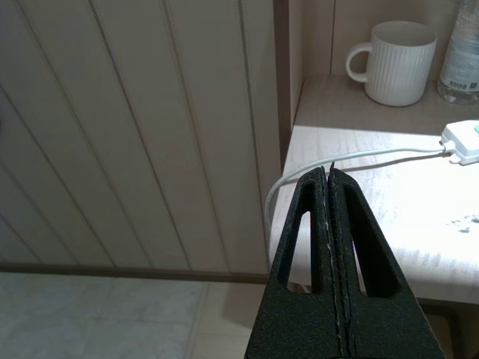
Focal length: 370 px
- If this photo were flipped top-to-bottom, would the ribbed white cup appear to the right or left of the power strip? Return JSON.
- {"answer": "left"}
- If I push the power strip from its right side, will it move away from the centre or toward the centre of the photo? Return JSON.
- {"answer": "toward the centre"}
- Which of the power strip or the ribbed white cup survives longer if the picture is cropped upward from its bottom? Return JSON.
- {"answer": "the ribbed white cup"}
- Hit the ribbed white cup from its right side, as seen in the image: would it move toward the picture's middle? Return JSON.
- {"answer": "yes"}
